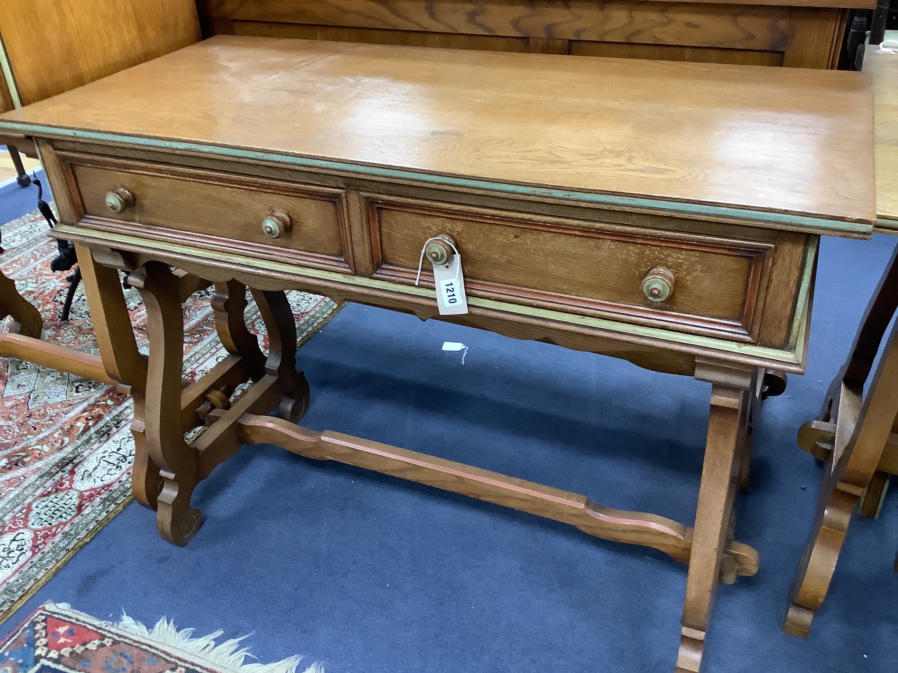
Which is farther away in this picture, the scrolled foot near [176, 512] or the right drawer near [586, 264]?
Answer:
the scrolled foot
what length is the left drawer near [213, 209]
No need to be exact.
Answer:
~0.4 m
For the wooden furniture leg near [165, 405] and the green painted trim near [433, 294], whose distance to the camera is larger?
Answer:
the wooden furniture leg
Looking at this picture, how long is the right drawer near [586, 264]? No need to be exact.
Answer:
~0.5 m
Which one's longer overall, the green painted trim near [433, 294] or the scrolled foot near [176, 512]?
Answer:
the green painted trim
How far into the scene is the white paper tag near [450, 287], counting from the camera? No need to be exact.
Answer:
~1.5 m
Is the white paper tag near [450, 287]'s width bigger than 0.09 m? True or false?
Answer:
false
